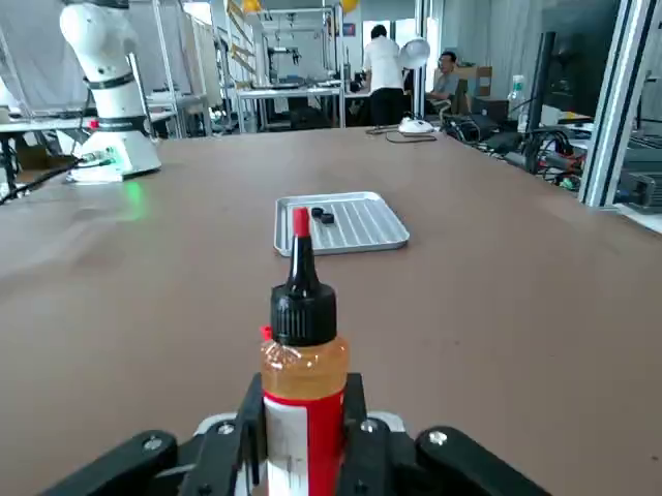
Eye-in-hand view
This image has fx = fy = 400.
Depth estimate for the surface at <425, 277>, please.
49.6 centimeters

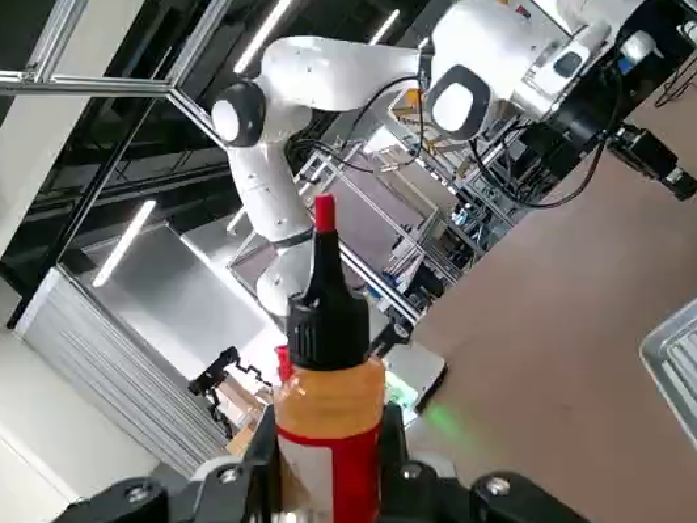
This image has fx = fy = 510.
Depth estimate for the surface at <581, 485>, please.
44.7 centimeters

